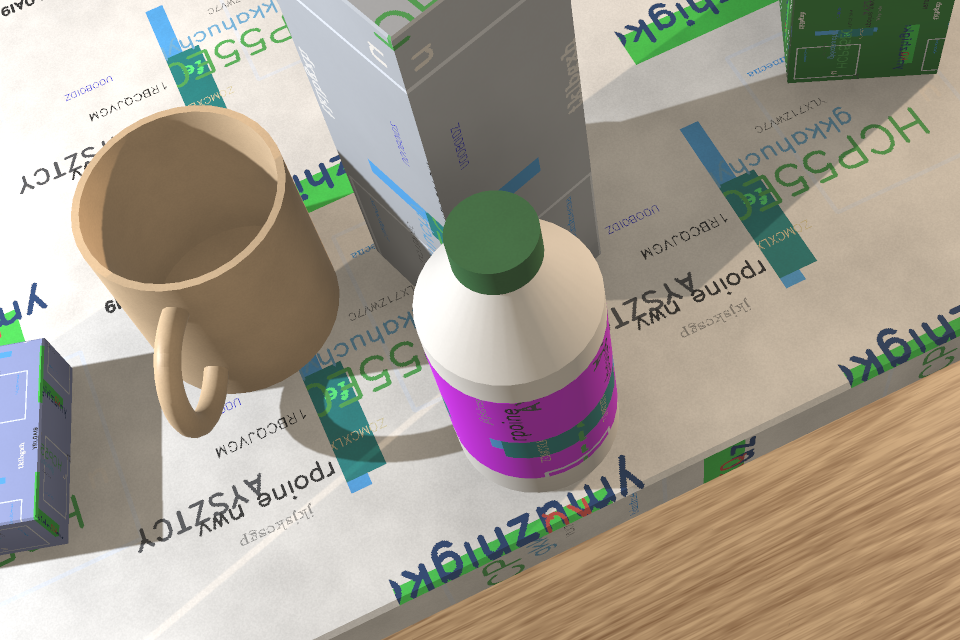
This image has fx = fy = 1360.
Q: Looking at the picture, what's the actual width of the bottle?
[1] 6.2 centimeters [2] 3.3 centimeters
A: 1
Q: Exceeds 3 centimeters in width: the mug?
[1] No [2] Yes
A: 2
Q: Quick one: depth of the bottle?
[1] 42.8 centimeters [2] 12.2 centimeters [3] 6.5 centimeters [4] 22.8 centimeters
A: 1
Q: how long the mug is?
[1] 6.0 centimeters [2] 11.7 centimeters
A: 2
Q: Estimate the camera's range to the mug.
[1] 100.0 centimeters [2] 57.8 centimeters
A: 2
